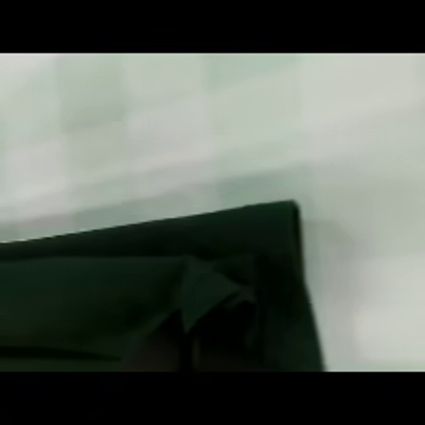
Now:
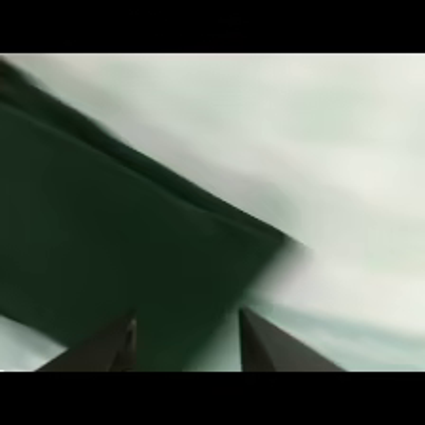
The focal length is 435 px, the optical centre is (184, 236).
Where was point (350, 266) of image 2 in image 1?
out of view
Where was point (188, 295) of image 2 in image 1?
out of view
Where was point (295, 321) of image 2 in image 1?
out of view
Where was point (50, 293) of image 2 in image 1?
out of view
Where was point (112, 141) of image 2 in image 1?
out of view
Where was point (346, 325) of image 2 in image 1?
out of view
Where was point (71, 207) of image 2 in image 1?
out of view
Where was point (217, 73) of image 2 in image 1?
out of view
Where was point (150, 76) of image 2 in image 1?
out of view
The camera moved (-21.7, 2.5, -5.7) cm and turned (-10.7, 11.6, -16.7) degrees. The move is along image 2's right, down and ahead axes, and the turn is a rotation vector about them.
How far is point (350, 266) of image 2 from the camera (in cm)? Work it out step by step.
In image 1: out of view, so can't triangulate
Depth ≈ 28.7 cm
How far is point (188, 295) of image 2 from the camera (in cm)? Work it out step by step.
In image 1: out of view, so can't triangulate
Depth ≈ 31.9 cm
